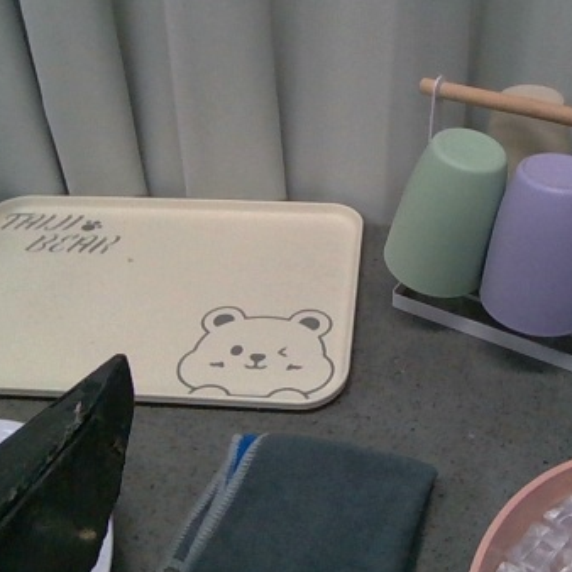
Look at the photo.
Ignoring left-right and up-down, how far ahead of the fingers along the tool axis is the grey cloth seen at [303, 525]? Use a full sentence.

Counting only the direction the gripper points, the grey cloth seen at [303, 525] is ahead of the jaw tips by 162 mm.

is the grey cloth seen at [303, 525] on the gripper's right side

No

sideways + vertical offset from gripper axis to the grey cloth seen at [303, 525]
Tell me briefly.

It's 29 mm to the left and 262 mm down.

